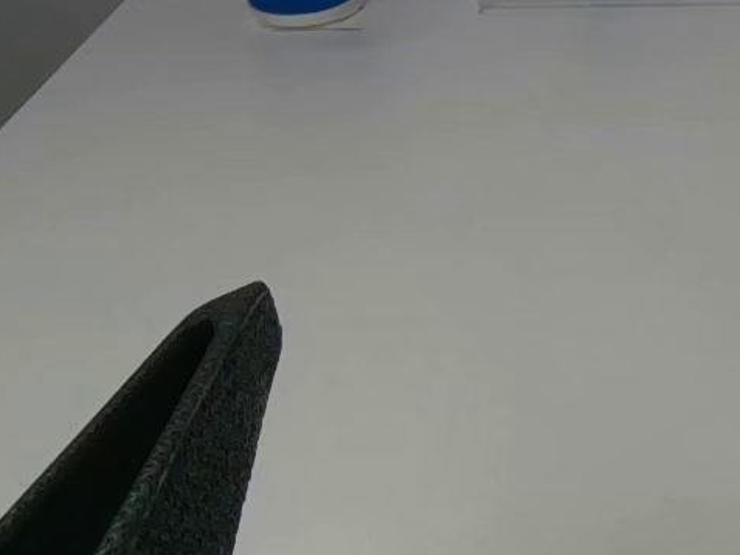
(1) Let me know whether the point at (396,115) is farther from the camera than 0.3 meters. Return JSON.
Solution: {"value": true}
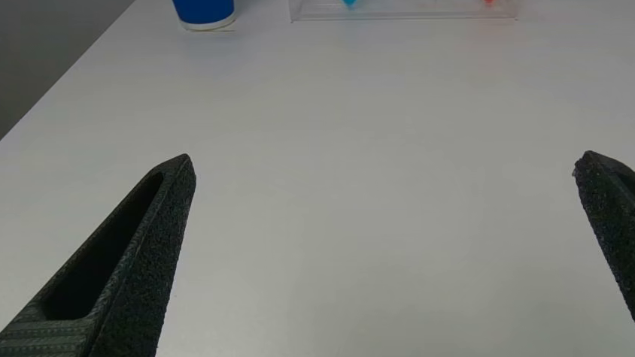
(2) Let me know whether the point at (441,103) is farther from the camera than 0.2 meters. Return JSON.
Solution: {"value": true}
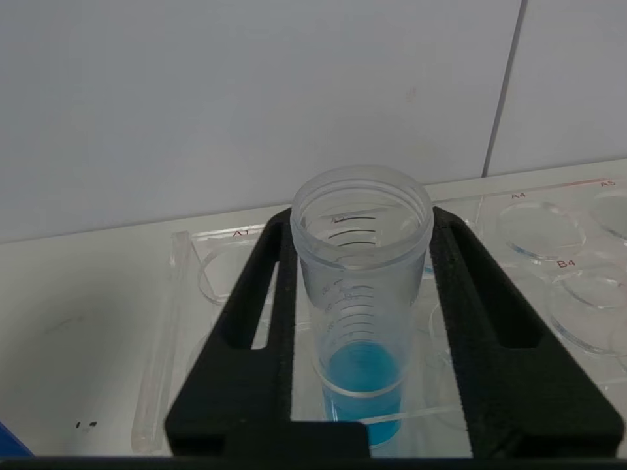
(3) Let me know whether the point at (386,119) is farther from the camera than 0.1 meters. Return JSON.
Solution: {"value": true}
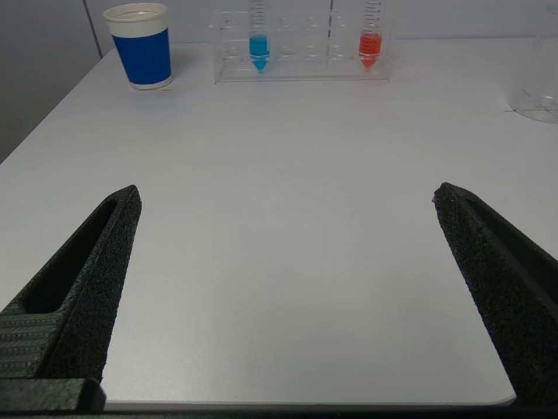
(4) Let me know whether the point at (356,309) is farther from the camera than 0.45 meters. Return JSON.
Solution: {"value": false}
